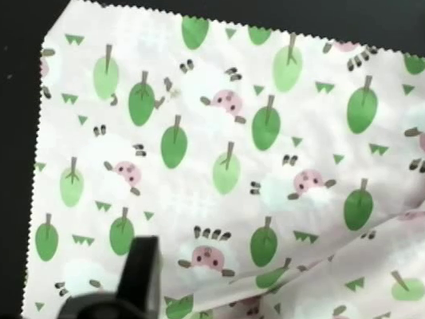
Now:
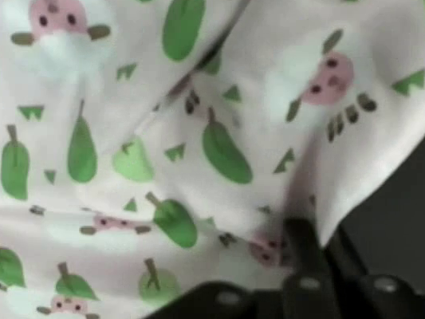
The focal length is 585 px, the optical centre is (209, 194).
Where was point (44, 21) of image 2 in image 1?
[199, 259]
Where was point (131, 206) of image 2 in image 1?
out of view
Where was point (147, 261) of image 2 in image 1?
out of view
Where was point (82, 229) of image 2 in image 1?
out of view
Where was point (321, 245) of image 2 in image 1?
moved
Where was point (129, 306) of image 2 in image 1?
out of view
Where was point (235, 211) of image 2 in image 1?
out of view
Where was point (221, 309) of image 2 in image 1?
on the gripper
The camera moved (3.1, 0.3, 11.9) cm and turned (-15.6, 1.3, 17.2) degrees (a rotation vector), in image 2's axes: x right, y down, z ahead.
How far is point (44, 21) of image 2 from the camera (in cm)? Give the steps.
Same point in image 1: (199, 259)
Lens distortion: small
Corrected for the turn = (199, 259) rotated by (15.6, -1.3, -17.2) degrees = (182, 103)
Shift in x = 182 - 44 = 138 px
Pixels from centre = 182 - 209 = -27 px
Depth = (focal length * move right - pixels from centre * move ahead) / shift = (585 * 3.1 - (-27) * 11.9) / 138 = (1813.5 - (-321.3)) / 138 = 2134.8 / 138 = 15.5 cm
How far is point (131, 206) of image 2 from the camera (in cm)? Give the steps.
Same point in image 1: out of view, so can't triangulate
Depth by eye ~ 18.3 cm
